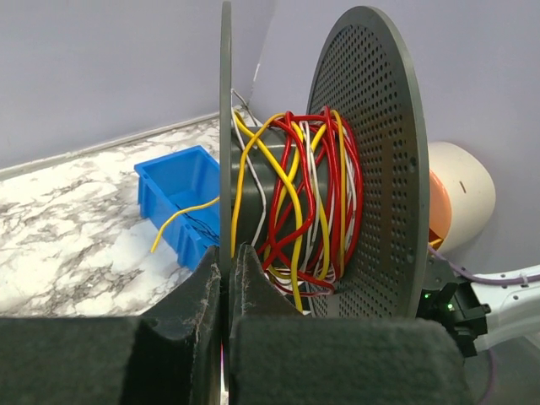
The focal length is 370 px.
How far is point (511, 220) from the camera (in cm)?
74.5
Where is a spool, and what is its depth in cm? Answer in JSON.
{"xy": [461, 186], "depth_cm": 66.0}
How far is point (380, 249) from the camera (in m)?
0.140
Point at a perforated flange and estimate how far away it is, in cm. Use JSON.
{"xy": [364, 86], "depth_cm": 15.6}
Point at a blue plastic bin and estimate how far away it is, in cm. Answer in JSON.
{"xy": [179, 185], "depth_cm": 78.2}
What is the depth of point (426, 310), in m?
0.471
